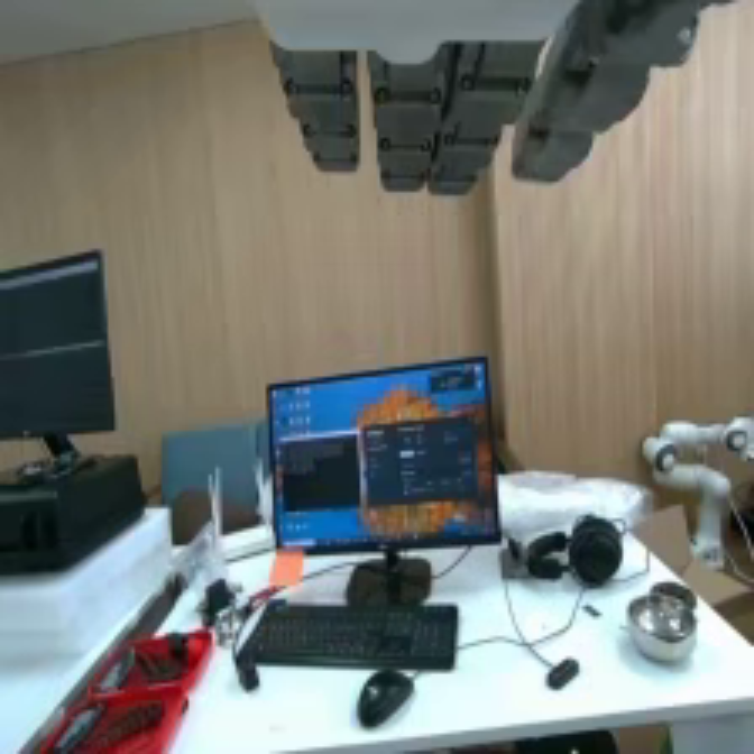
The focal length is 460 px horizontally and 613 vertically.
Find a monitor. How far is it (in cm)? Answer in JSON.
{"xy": [392, 462], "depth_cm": 109.2}
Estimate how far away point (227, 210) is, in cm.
273.8
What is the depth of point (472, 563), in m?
1.17
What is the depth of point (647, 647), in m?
0.79
